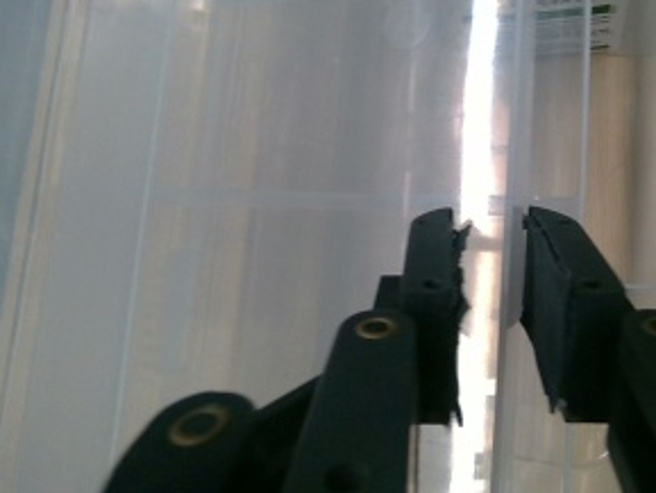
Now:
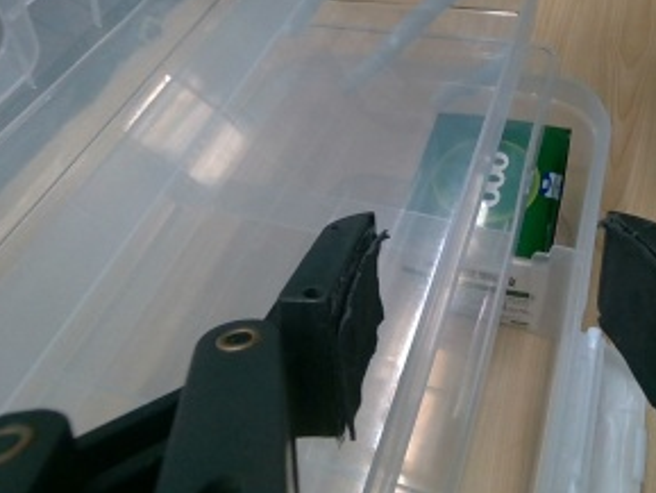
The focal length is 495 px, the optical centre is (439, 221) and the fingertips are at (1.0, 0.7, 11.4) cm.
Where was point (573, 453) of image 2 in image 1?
out of view
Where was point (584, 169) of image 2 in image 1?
out of view
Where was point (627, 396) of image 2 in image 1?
out of view
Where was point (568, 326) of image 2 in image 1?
out of view
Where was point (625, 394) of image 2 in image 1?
out of view
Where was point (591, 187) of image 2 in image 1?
out of view
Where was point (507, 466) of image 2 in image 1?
[612, 189]
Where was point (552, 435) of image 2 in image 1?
out of view
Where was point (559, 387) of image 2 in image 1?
out of view
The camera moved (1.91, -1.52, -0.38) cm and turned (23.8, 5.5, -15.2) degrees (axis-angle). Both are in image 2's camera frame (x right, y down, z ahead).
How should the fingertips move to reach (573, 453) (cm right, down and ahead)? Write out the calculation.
In image 1: out of view, so can't triangulate
Depth by eye: about 16.0 cm
Right of the camera = (x - centre x) * depth / focal length = (573 - 439) * 16.0 / 495 = 4.3 cm
Down from the camera = (y - centre y) * depth / focal length = (453 - 221) * 16.0 / 495 = 7.5 cm
From the fingertips = (right, down, depth) - fingertips = (4.3, 7.5, 16.0) - (1.0, 0.7, 11.4) = (3.3, 6.8, 4.6) cm
Between the fingers? no
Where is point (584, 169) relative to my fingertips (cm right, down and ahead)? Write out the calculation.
In image 1: out of view, so can't triangulate
Depth by eye: about 26.2 cm
Right of the camera = (x - centre x) * depth / focal length = (584 - 439) * 26.2 / 495 = 7.7 cm
Down from the camera = (y - centre y) * depth / focal length = (169 - 221) * 26.2 / 495 = -2.8 cm
From the fingertips = (right, down, depth) - fingertips = (7.7, -2.8, 26.2) - (1.0, 0.7, 11.4) = (6.7, -3.5, 14.8) cm
Between the fingers? no
